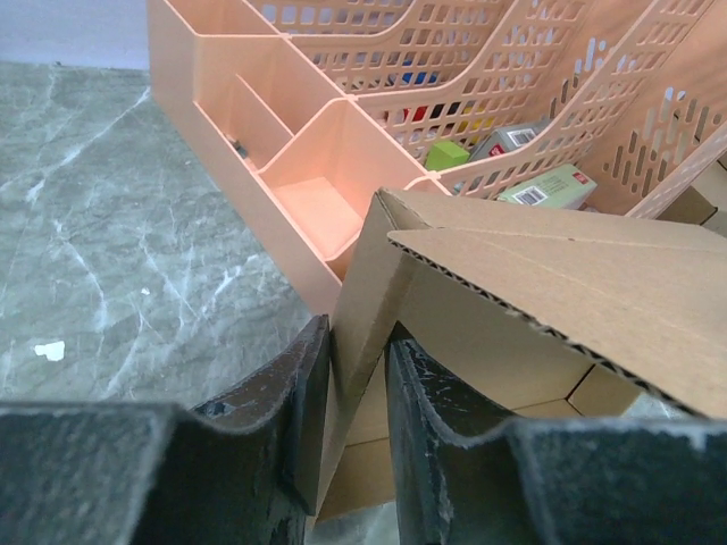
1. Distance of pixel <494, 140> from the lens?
About 0.36 meters.
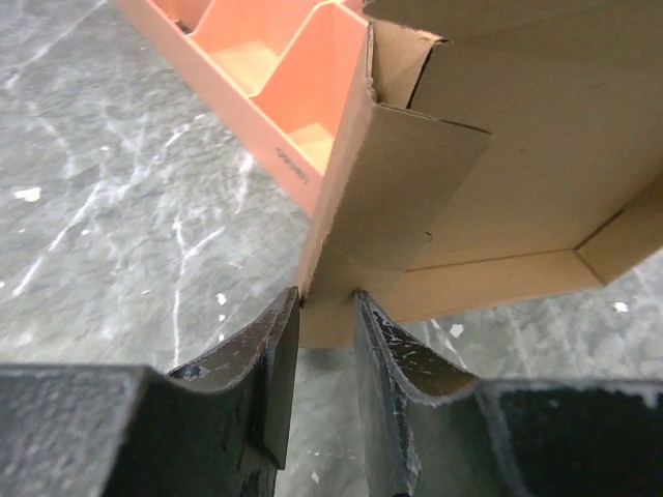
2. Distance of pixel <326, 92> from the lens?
About 0.28 meters.
